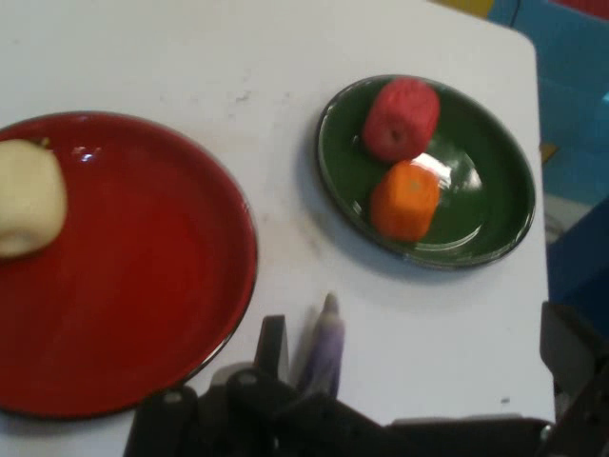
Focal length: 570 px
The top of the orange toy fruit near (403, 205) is 4.9 centimetres above the work surface.
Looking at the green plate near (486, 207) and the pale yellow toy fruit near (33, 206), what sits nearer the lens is the pale yellow toy fruit.
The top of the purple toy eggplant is 3.7 centimetres above the work surface.
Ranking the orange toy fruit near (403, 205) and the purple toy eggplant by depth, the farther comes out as the orange toy fruit.
